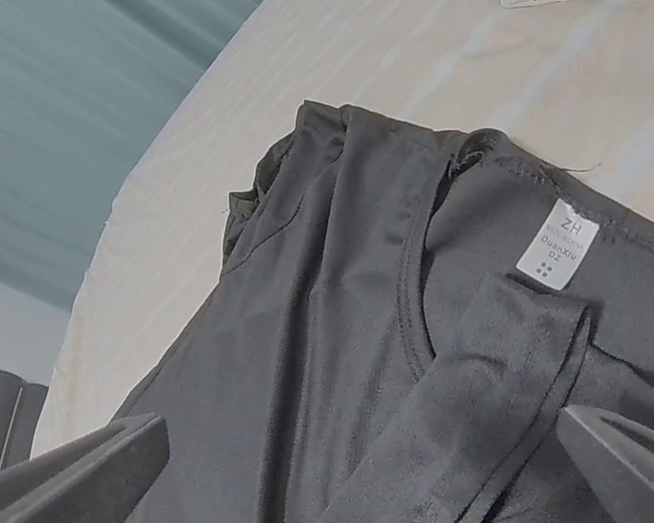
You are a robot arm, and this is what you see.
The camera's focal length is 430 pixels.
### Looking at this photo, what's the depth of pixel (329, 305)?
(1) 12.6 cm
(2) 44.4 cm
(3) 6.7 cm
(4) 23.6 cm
(4)

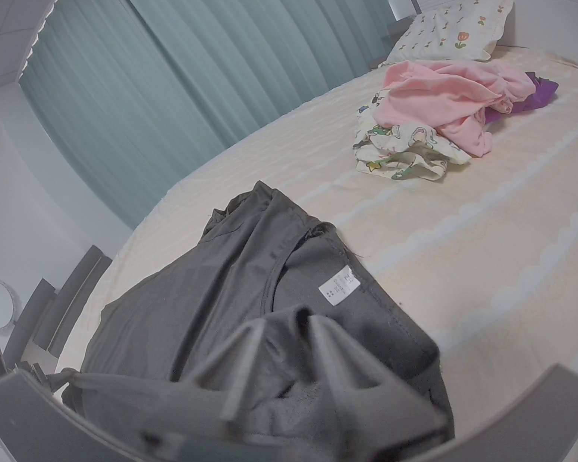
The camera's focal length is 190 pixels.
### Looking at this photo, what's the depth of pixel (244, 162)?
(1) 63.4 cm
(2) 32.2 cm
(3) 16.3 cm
(1)

